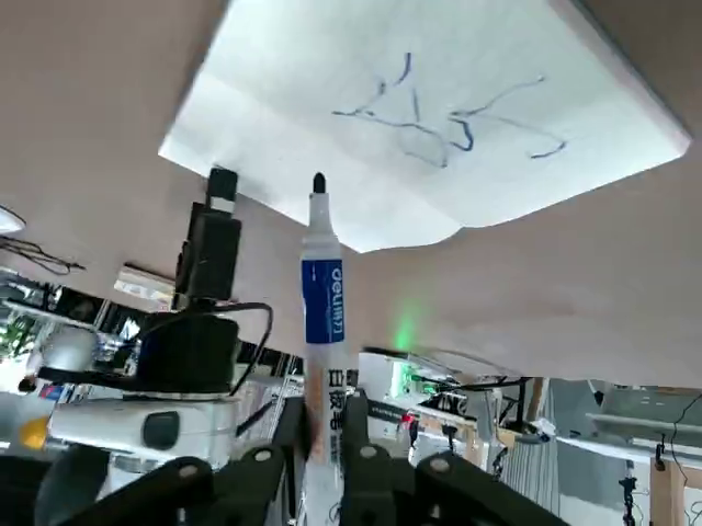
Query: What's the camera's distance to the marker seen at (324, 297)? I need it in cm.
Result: 12.9
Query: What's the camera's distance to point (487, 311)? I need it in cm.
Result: 53.9
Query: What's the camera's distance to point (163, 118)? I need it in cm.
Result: 30.3
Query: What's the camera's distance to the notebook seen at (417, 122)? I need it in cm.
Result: 22.7
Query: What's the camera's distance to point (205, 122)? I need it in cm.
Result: 27.3
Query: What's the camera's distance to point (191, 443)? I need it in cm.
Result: 28.5
